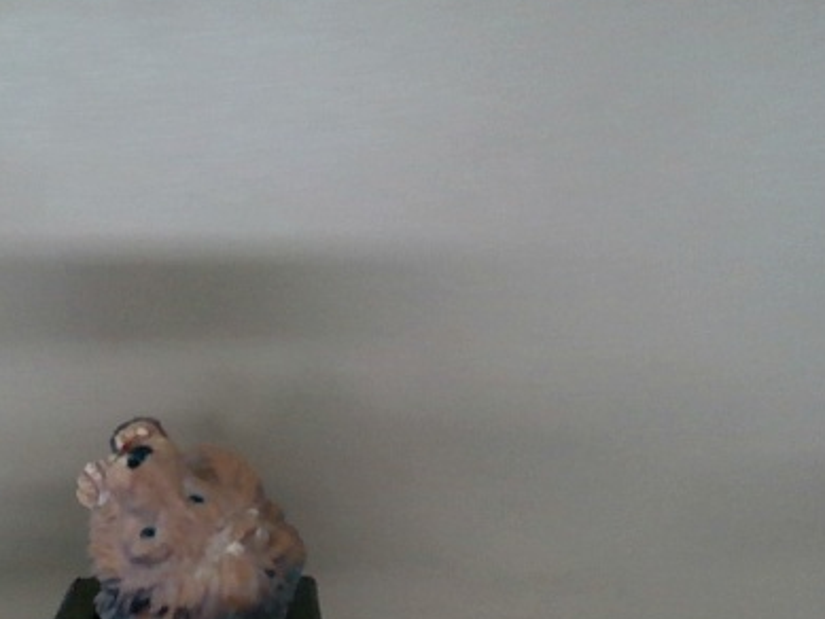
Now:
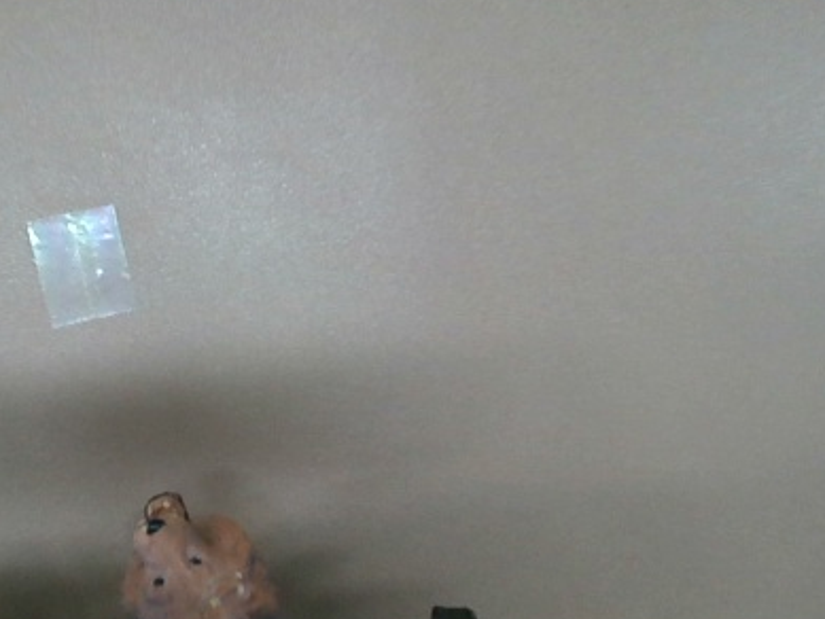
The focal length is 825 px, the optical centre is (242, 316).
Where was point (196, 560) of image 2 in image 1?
moved
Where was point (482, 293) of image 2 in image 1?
[234, 226]
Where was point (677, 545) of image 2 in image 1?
[380, 470]
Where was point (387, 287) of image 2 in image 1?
[147, 208]
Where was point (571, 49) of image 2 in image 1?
[352, 12]
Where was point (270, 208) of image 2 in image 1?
[49, 123]
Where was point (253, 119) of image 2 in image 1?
[42, 38]
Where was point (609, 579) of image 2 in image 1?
[314, 489]
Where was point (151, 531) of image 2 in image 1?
moved
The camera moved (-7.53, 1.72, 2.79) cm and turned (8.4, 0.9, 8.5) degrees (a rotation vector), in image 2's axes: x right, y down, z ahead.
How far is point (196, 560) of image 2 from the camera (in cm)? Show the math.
Same point in image 1: it moved, so can't triangulate
Depth by eye ≈ 16.0 cm
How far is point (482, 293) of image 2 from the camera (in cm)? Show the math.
Same point in image 1: (234, 226)
Lens distortion: small
Without the rotation = (234, 226) rotated by (-8.4, -0.9, -8.5) degrees = (217, 350)
Parallax in x = 217 - 482 = -265 px
Pixels from centre = 217 - 242 = -25 px
Depth = (focal length · move right - pixels from centre · move ahead) / parallax = (825 · (-7.53) - (-25) · 2.79) / (-265) = (-6212.25 - (-69.75)) / (-265) = -6142.5 / (-265) = 23.2 cm
